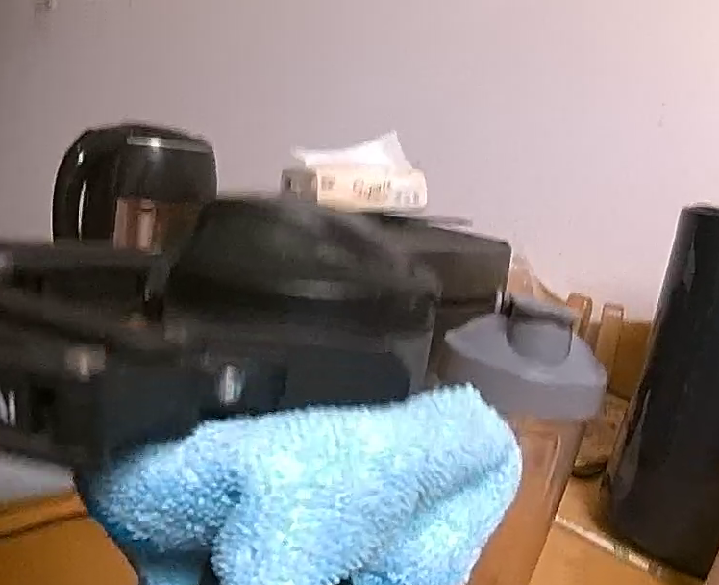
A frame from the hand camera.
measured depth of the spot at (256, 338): 0.143 m.
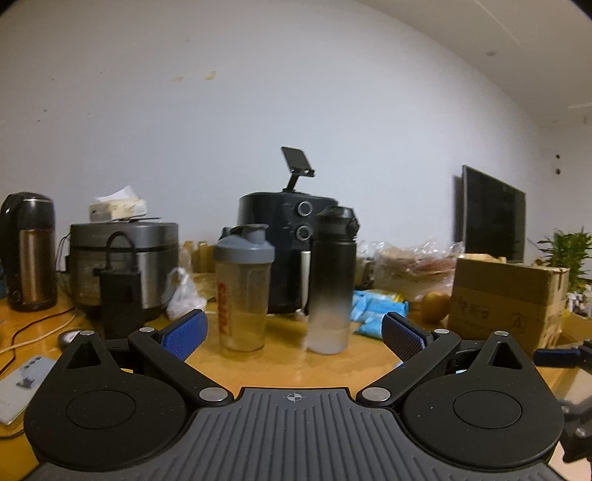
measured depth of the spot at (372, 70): 1.152 m.
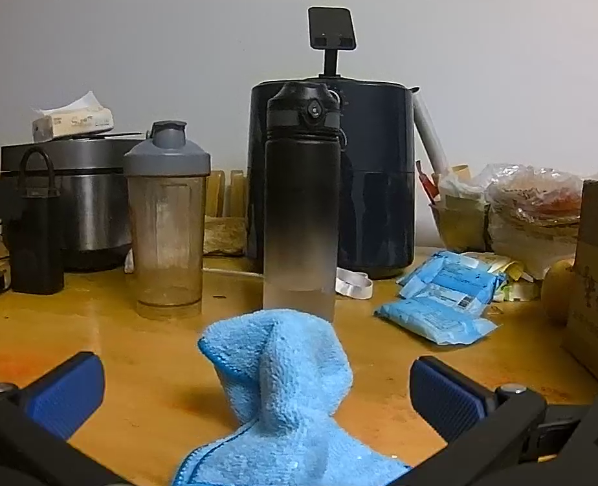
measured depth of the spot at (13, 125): 1.162 m.
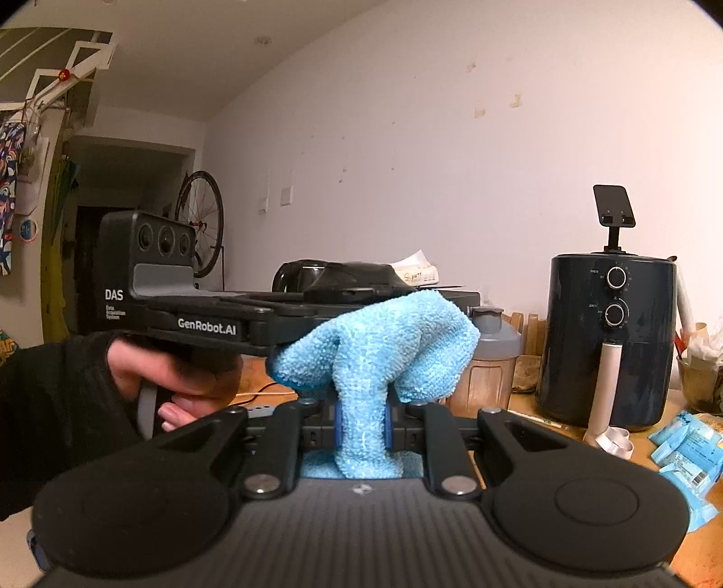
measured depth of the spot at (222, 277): 2.057 m.
